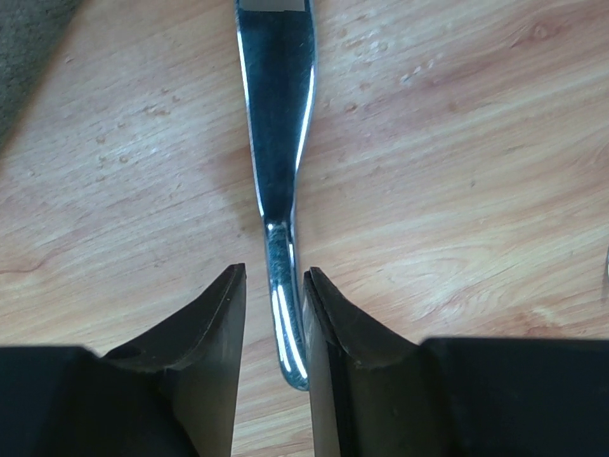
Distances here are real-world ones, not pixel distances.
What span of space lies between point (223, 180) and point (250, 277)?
0.048 m

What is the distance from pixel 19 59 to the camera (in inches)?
4.56

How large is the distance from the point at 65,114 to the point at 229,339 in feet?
0.302

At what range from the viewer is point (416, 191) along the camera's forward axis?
15.5cm

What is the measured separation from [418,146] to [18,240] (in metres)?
0.157

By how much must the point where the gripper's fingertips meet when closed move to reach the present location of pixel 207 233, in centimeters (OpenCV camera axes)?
(-2.7, -1.5, 1.0)

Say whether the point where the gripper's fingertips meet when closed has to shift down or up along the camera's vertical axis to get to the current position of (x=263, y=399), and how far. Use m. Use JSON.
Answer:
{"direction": "down", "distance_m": 0.078}

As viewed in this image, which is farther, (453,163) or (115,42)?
(453,163)

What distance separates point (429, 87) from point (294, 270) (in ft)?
0.270

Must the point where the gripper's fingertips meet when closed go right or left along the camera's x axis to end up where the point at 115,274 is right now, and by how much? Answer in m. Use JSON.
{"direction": "left", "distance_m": 0.068}

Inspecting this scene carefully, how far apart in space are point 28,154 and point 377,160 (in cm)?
12.2

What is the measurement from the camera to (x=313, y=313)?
10.1 centimetres

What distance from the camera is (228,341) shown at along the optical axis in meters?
0.098

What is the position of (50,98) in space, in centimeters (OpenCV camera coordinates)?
(-8.1, -4.2, 12.4)

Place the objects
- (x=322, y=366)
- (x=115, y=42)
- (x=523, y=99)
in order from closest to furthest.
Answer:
(x=322, y=366) < (x=115, y=42) < (x=523, y=99)

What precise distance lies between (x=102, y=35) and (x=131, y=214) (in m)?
0.063

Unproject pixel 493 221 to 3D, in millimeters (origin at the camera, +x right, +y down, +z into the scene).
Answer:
(74, -3, 166)

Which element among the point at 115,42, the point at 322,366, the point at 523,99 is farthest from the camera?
the point at 523,99

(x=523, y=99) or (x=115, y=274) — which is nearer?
(x=523, y=99)

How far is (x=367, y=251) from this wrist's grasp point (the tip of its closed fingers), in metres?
0.044

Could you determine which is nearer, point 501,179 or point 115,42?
point 115,42

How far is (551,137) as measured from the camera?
5.77 inches

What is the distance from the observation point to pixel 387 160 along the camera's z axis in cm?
14.7

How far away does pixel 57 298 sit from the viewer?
173 mm

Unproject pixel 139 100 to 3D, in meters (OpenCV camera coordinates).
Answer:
(-0.053, -0.041, 0.127)

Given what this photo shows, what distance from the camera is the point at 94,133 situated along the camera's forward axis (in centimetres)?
13.2

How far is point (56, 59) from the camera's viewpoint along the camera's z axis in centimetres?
11.8
